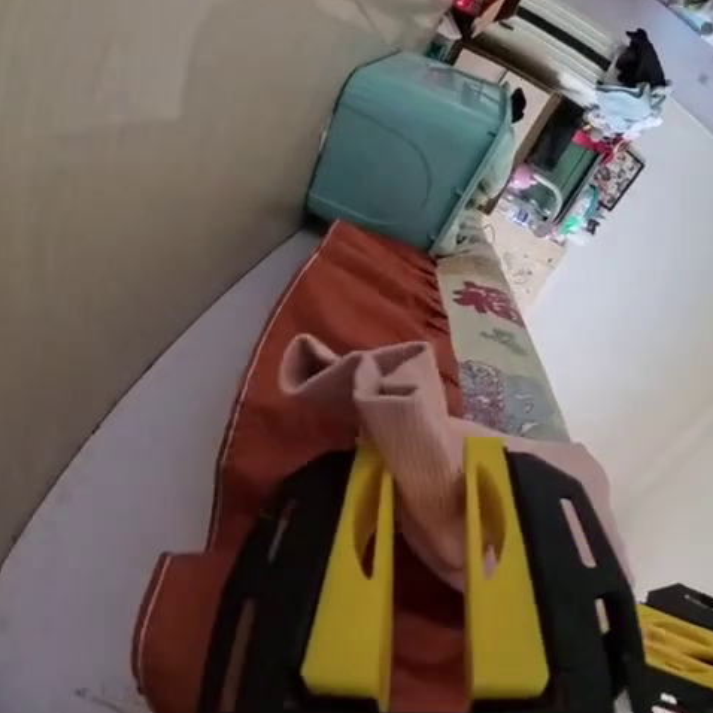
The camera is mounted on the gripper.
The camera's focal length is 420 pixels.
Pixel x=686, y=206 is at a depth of 1.811 m.
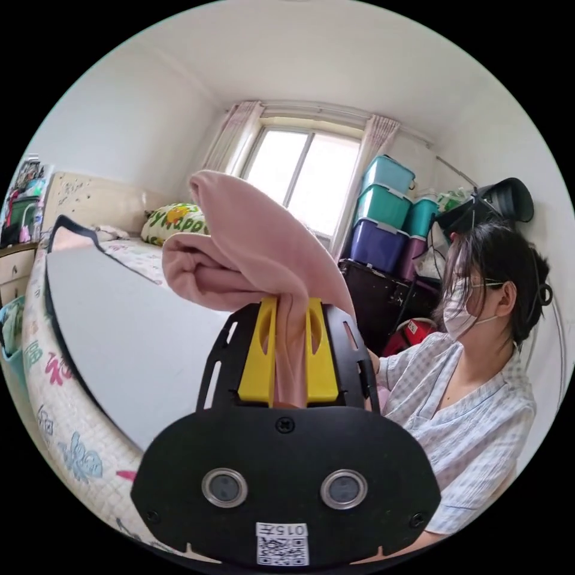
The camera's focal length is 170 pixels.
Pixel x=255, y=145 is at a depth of 1.909 m.
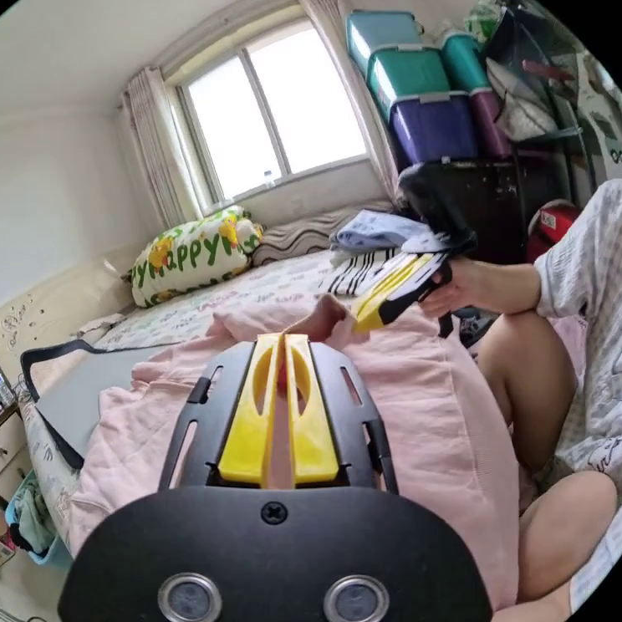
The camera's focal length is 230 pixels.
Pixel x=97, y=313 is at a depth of 1.465 m.
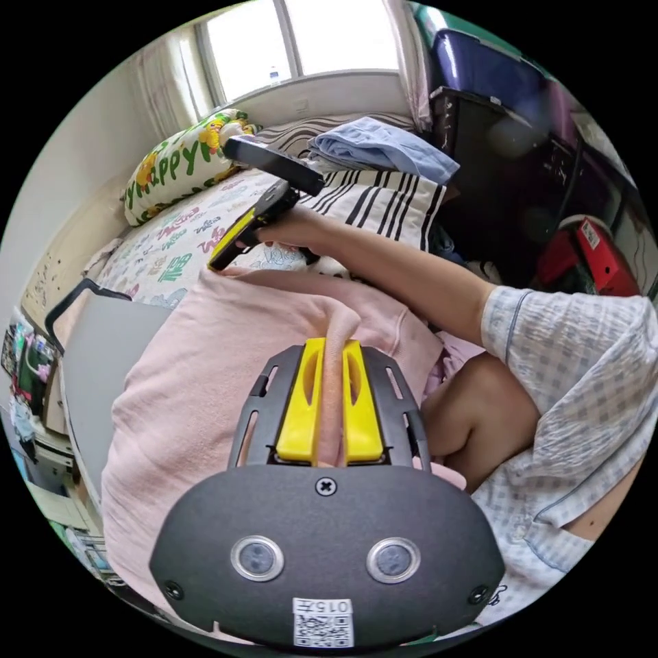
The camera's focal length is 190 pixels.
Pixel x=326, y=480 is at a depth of 0.046 m.
